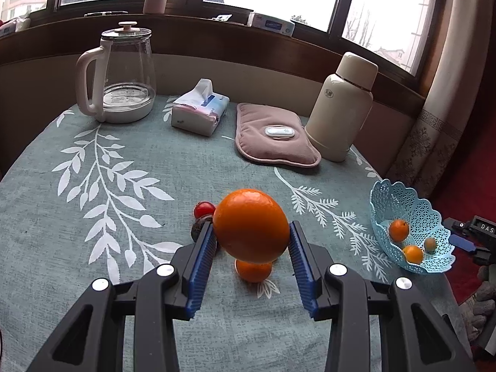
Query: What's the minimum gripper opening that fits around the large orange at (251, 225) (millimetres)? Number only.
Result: 40
